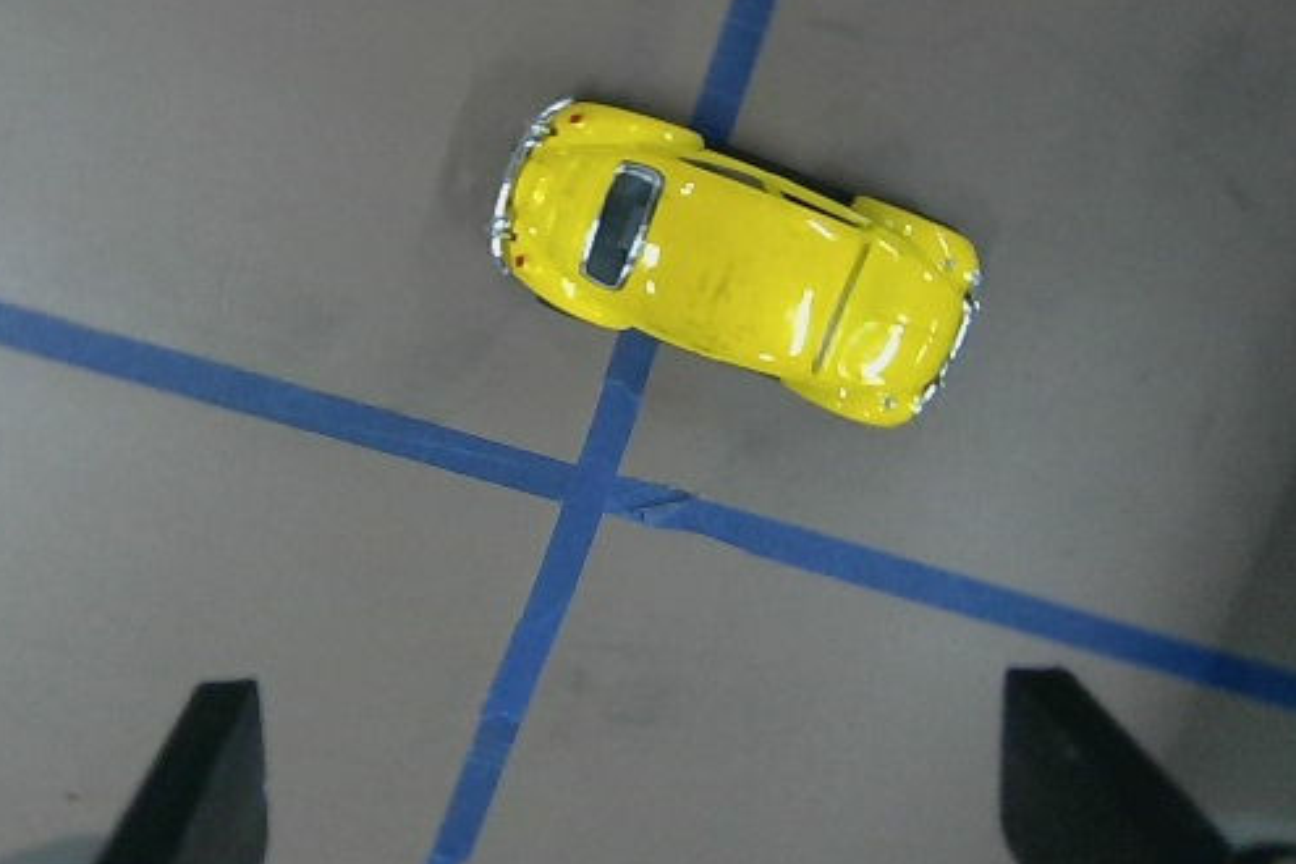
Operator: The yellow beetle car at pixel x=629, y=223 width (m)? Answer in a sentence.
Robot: In reality, the yellow beetle car at pixel x=629, y=223 is 0.040 m wide.
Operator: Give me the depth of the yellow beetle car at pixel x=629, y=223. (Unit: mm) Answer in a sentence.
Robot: The yellow beetle car at pixel x=629, y=223 appears at a camera distance of 249 mm.
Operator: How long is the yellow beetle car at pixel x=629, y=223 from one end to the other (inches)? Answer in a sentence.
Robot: Measured end to end, the yellow beetle car at pixel x=629, y=223 is approximately 4.1 in.
